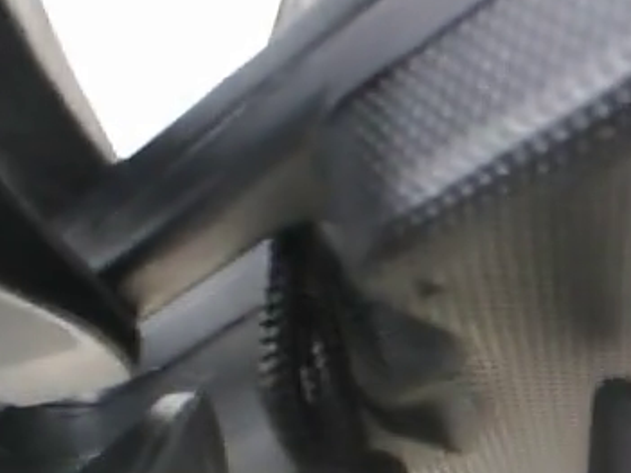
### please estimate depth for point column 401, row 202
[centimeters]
9.8

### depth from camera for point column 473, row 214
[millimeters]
94

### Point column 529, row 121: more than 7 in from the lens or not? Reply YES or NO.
NO.

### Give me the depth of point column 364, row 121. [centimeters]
10.4

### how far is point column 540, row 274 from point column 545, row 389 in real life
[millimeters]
35

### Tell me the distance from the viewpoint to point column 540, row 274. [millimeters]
105

